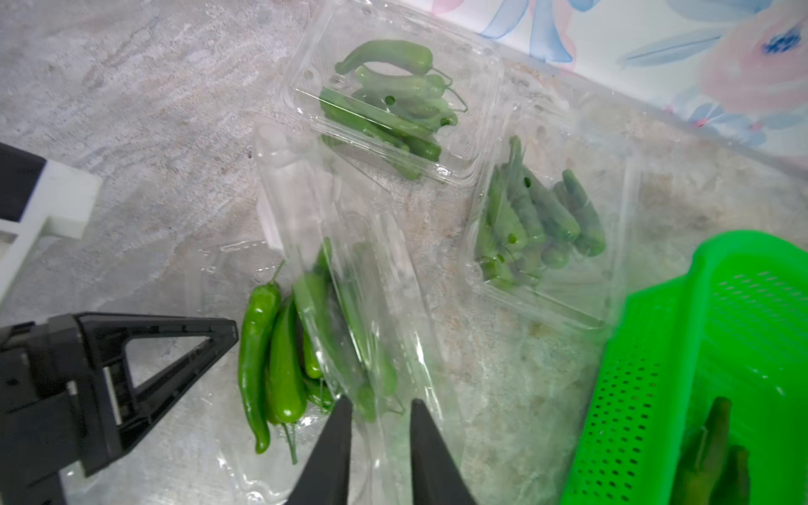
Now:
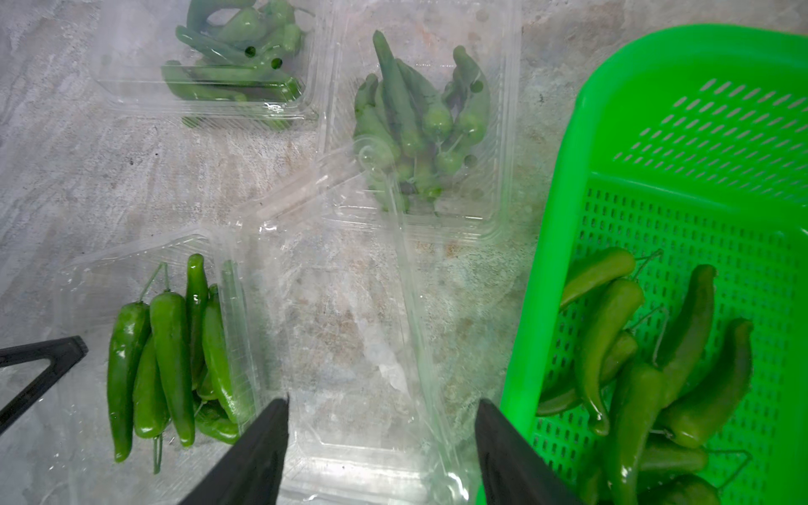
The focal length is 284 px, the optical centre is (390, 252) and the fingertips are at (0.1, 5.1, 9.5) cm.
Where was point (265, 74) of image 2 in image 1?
[422, 133]
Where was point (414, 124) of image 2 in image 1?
[540, 222]
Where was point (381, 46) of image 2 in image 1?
[516, 148]
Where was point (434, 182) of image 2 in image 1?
[541, 270]
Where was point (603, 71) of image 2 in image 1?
[722, 240]
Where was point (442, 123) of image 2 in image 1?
[572, 232]
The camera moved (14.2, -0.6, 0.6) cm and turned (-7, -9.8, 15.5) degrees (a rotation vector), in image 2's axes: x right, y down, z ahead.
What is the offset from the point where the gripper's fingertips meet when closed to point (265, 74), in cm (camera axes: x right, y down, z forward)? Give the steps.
Match in image 1: (422, 133)
Lens distortion: small
Corrected for the turn = (422, 133) rotated by (7, 9.8, -15.5) degrees = (434, 75)
Disparity in x = 434 - 265 = 169 px
Pixels from centre = 434 - 390 = 44 px
Depth = (focal length * move right - pixels from centre * move ahead) / disparity = (284 * 14.2 - 44 * 0.6) / 169 = (4032.8 - 26.4) / 169 = 4006.4 / 169 = 23.7 cm
Right of the camera: about -10.4 cm
Down from the camera: about -13.9 cm
From the fingertips = (right, down, depth) - fingertips = (-10.4, -13.9, 23.7) - (0.1, 5.1, 9.5) = (-10.5, -19.0, 14.2) cm
Is that point where the fingertips would close? no
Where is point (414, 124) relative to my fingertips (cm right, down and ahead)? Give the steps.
Match in image 1: (540, 222)
Lens distortion: small
Corrected for the turn = (540, 222) rotated by (7, 9.8, -15.5) degrees = (593, 129)
Disparity in x = 593 - 414 = 179 px
Pixels from centre = 593 - 390 = 203 px
Depth = (focal length * move right - pixels from centre * move ahead) / disparity = (284 * 14.2 - 203 * 0.6) / 179 = (4032.8 - 121.8) / 179 = 3911 / 179 = 21.8 cm
Right of the camera: about 1.9 cm
Down from the camera: about -9.2 cm
From the fingertips = (right, down, depth) - fingertips = (1.9, -9.2, 21.8) - (0.1, 5.1, 9.5) = (1.8, -14.3, 12.3) cm
Is that point where the fingertips would close? no
